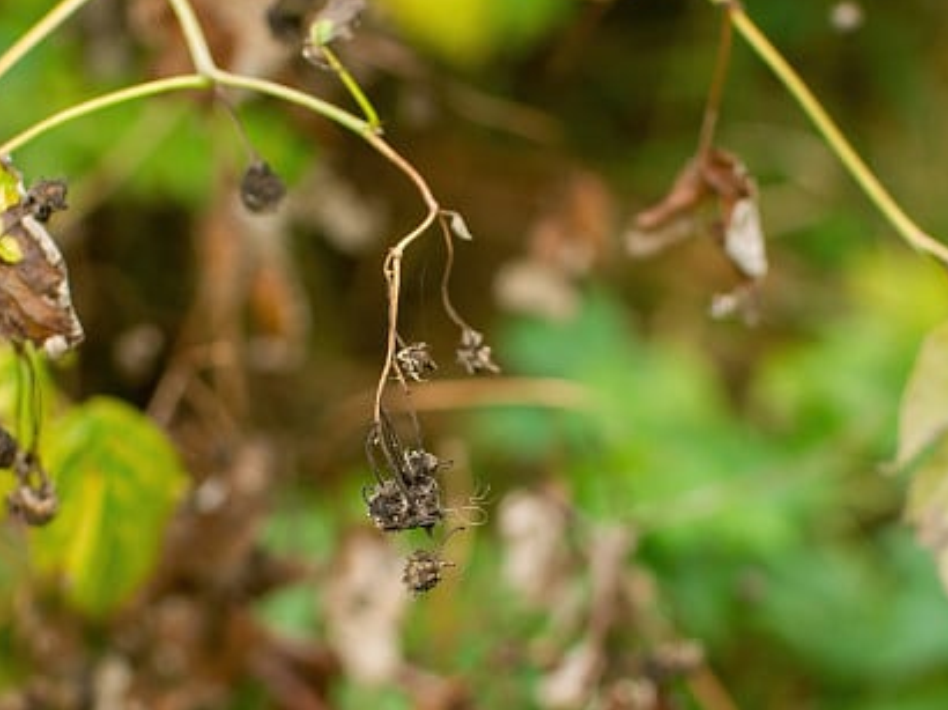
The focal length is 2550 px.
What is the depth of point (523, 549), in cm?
60.2
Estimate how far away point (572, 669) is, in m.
0.578
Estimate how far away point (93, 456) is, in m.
0.502
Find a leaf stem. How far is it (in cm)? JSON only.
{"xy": [33, 40], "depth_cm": 44.8}
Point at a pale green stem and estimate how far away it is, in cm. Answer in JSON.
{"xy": [875, 190], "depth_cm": 47.4}
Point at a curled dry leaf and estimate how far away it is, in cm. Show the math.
Position in the image: (711, 220)
Opposite edges: (680, 169), (754, 292)
Size in pixels = √((754 - 680)² + (292 - 169)²) = 144 px
Actual size ≈ 2.7 cm
Depth = focal length × actual size / size in pixels = 2550 × 2.7 / 144 = 47.8 cm
